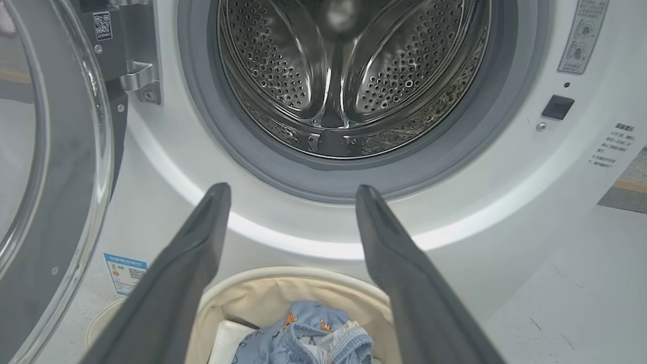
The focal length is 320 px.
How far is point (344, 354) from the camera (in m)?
0.309
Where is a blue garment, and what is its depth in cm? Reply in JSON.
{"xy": [309, 352], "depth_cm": 32.0}
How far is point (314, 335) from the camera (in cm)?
36.2
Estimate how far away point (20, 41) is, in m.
0.172
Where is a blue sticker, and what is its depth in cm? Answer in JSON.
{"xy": [125, 268], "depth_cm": 49.5}
